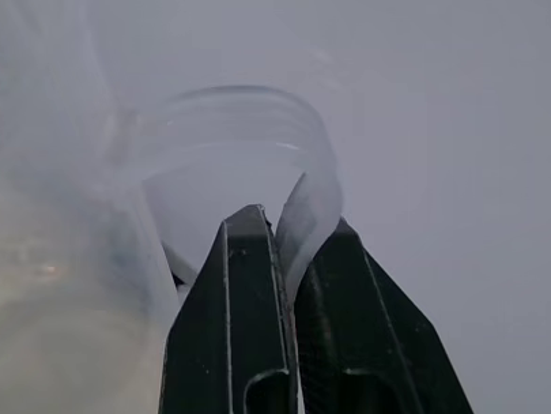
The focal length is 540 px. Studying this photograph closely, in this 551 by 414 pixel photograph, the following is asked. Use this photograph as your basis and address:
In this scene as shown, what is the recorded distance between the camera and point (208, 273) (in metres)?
0.068

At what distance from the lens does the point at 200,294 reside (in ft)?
0.216

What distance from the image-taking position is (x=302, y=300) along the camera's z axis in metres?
0.075

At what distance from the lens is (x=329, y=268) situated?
0.243ft

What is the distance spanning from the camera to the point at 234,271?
0.223 ft

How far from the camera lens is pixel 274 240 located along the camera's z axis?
0.234 feet

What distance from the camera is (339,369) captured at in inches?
2.59

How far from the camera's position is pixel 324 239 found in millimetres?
75
